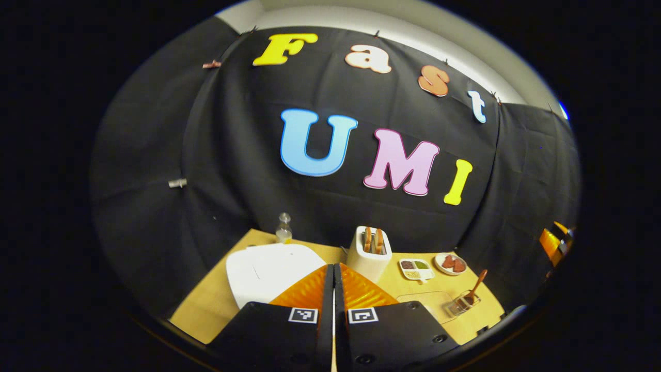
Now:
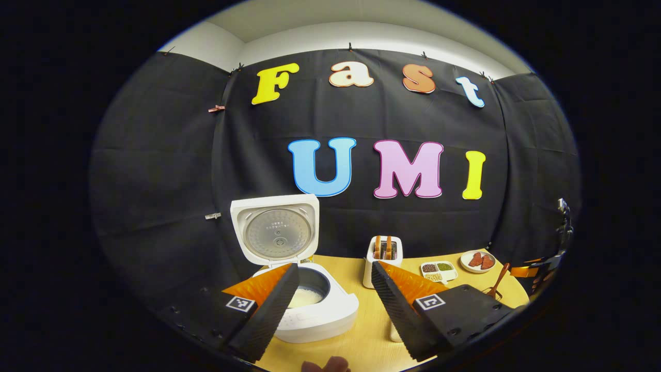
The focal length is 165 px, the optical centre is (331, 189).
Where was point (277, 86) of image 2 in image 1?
[287, 51]
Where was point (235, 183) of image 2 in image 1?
[209, 147]
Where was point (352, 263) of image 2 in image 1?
[330, 251]
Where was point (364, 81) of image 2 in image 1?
[381, 68]
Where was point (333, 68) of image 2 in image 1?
[353, 48]
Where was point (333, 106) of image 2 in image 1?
[342, 83]
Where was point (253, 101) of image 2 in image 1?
[255, 62]
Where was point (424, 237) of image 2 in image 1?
[400, 233]
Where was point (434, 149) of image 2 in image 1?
[431, 150]
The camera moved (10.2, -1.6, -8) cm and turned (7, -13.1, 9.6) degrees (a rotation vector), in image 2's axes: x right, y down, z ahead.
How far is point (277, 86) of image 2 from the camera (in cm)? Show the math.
Same point in image 1: (287, 51)
Lens distortion: too large to triangulate
Estimated depth ≈ 76.0 cm
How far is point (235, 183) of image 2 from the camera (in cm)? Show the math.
Same point in image 1: (209, 147)
Lens distortion: too large to triangulate
Estimated depth ≈ 86.2 cm
